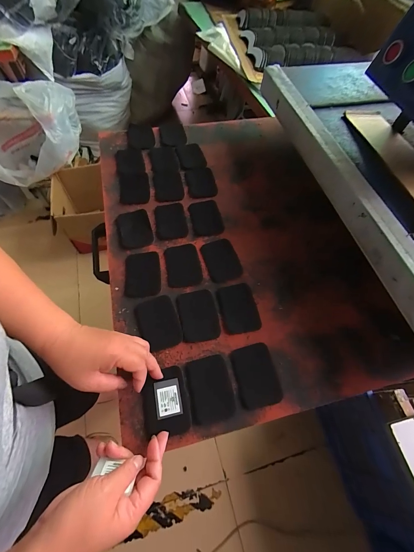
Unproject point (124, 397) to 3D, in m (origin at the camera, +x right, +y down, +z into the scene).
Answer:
(-0.119, 0.174, 0.356)

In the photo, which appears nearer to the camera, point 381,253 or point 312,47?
point 381,253

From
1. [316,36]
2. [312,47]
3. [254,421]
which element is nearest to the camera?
[254,421]

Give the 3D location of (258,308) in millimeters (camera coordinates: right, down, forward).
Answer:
(90, 58, 437)

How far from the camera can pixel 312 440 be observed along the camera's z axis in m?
0.992

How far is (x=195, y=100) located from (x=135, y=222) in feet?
6.810

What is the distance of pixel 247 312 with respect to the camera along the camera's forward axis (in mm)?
428

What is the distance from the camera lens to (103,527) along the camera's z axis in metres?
0.226

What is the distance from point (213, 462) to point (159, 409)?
83.6cm

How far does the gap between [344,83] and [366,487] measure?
119.5 cm

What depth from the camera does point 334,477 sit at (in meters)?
0.904

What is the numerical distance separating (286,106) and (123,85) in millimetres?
1442

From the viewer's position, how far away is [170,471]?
37.42 inches

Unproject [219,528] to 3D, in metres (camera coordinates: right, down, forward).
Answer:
(0.046, 0.896, 0.881)

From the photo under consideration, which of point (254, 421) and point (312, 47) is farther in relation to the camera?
point (312, 47)

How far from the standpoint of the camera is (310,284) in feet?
1.498

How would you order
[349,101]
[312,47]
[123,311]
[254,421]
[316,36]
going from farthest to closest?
[316,36], [312,47], [349,101], [123,311], [254,421]

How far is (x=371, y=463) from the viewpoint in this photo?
82.4 cm

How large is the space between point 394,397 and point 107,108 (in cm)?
198.0

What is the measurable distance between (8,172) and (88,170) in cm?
34.6

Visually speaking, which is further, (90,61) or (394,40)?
(90,61)

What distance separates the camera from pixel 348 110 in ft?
1.654

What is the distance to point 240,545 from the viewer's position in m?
0.860
